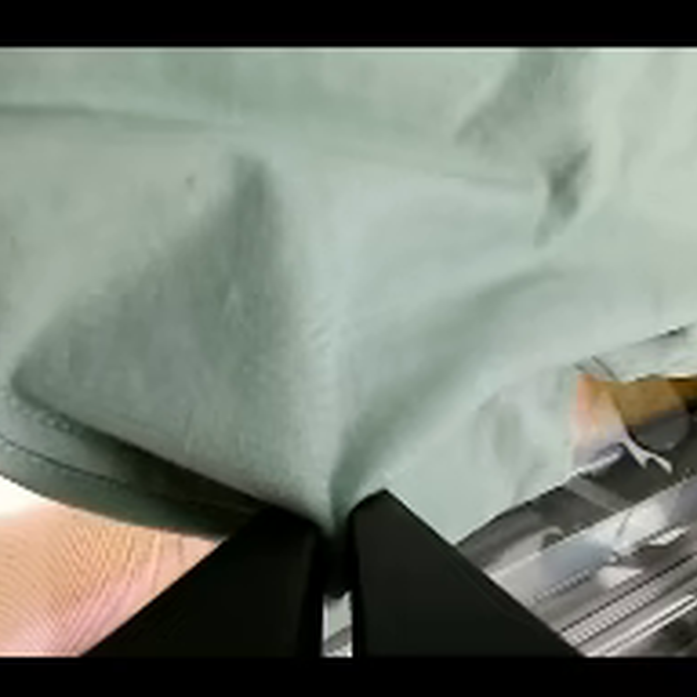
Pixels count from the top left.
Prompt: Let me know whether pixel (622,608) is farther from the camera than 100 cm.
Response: no

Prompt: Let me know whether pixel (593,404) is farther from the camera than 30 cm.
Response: yes

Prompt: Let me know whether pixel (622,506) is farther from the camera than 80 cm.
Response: no

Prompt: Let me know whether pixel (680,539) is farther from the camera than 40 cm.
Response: yes

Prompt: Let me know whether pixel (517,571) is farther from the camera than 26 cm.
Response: yes

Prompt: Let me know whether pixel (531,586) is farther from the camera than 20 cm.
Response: yes

